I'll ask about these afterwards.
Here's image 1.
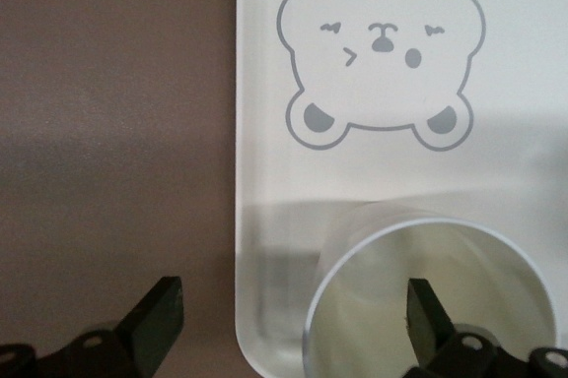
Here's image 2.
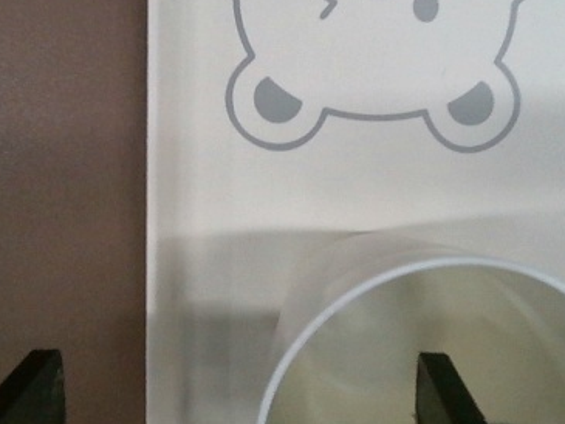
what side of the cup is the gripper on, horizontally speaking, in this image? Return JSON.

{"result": "left"}

